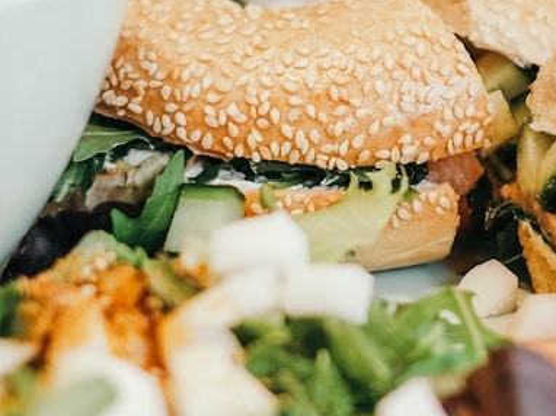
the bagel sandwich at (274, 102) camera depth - 49.6 centimetres
